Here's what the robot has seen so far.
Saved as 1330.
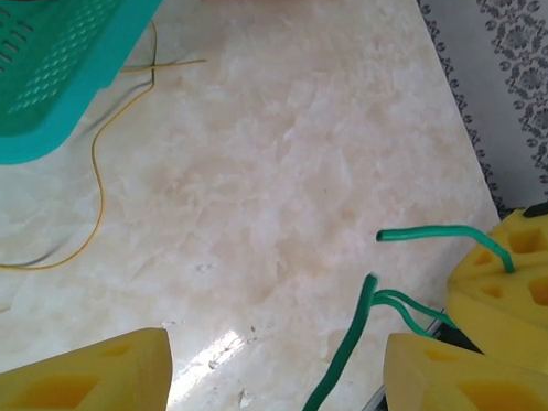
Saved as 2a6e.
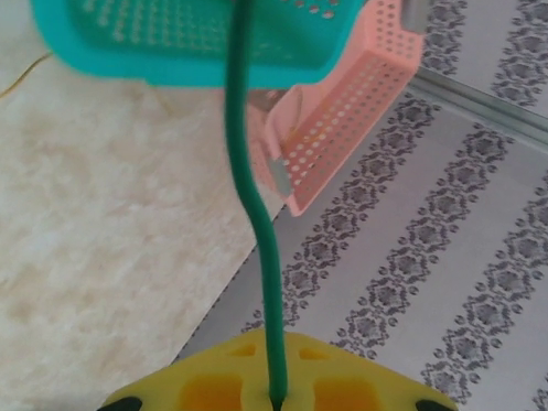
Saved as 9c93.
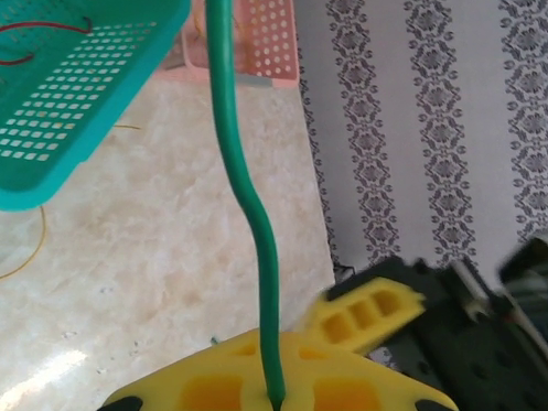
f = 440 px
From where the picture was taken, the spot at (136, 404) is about 63mm away.
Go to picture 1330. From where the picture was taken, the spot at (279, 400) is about 382mm away.
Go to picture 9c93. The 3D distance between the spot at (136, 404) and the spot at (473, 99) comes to 712mm.
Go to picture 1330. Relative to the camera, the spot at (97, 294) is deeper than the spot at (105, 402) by 240mm.
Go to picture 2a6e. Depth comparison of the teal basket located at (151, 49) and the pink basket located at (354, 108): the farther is the pink basket.
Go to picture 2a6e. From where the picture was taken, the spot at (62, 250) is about 376mm away.
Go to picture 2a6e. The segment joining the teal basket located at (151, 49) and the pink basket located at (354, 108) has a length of 426mm.
